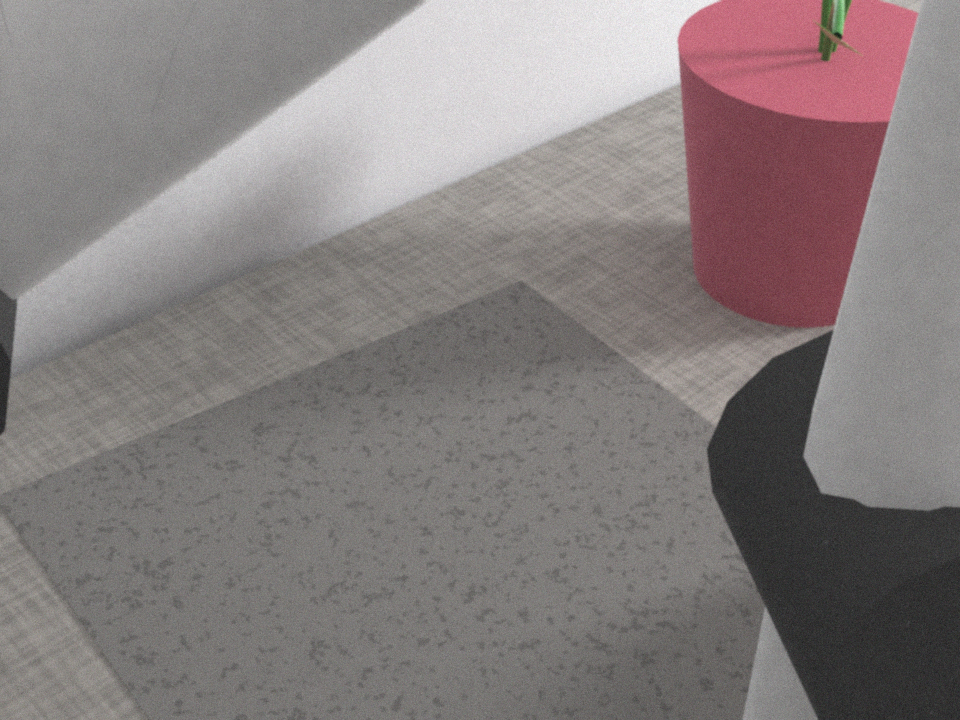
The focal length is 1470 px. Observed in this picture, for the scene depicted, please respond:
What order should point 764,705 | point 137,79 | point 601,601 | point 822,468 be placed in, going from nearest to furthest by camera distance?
point 137,79 → point 822,468 → point 764,705 → point 601,601

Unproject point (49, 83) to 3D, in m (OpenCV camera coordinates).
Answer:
(-0.069, -0.044, 0.236)

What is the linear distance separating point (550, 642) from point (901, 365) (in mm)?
263

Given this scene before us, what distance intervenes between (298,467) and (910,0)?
1.959ft

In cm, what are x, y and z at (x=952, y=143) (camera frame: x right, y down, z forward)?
(8.5, -3.9, 26.5)

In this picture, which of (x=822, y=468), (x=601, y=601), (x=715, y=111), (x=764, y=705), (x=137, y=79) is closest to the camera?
(x=137, y=79)

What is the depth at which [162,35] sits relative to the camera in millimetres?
231

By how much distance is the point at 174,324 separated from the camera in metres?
0.678

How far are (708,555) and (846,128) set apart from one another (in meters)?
0.184

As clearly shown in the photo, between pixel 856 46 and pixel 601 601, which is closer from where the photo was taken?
pixel 601 601

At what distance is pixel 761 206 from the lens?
2.104 ft

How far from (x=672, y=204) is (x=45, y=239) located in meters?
0.546

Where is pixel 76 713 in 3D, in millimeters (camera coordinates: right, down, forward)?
(-137, 120, 500)

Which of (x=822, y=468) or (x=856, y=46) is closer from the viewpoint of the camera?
(x=822, y=468)

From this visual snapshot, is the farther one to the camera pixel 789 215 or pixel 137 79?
pixel 789 215

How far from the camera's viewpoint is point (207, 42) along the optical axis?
9.14 inches

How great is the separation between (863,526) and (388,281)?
42.4 cm

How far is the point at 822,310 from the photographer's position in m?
0.677

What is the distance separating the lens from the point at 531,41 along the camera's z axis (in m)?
0.784

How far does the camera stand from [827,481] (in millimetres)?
321

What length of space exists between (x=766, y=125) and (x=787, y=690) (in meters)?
0.312

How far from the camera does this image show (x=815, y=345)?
35.2 cm

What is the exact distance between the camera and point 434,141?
76.9 cm
